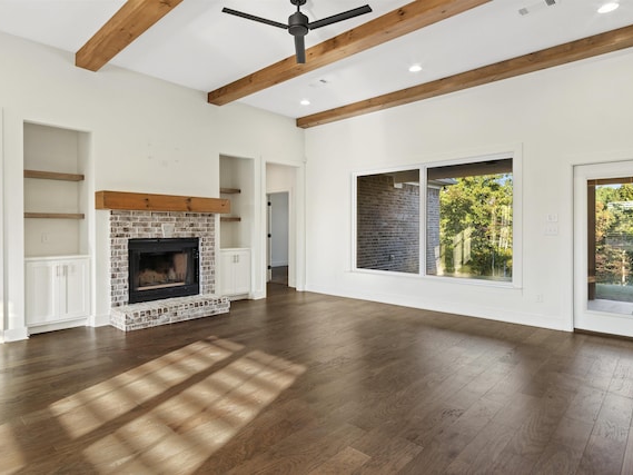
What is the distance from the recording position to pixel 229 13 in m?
3.55

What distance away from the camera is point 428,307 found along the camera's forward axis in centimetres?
605

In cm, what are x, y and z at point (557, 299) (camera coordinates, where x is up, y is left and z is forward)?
(-77, -299, 491)

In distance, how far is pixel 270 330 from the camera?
475 centimetres

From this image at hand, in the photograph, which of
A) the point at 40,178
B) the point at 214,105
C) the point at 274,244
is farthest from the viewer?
the point at 274,244

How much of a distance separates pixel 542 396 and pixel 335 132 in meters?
5.51

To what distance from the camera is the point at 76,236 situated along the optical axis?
17.0ft

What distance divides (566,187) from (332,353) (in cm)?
350

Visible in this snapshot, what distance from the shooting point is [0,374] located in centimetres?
329

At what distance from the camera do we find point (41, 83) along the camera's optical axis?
14.9 ft

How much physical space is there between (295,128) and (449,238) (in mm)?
3605

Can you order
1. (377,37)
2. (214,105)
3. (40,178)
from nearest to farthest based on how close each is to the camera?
(377,37) → (40,178) → (214,105)

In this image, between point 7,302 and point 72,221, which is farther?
point 72,221

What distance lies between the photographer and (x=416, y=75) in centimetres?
536

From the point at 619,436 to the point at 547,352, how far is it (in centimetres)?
169

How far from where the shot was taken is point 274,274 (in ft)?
34.0

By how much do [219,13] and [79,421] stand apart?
371 cm

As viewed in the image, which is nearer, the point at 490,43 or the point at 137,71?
the point at 490,43

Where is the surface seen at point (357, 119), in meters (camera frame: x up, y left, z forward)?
(2.08, -0.72, 6.93)

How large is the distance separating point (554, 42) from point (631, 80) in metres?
0.92

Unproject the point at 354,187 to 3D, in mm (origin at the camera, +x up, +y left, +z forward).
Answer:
(901, -677, 7056)

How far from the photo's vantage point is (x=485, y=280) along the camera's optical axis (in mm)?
5557
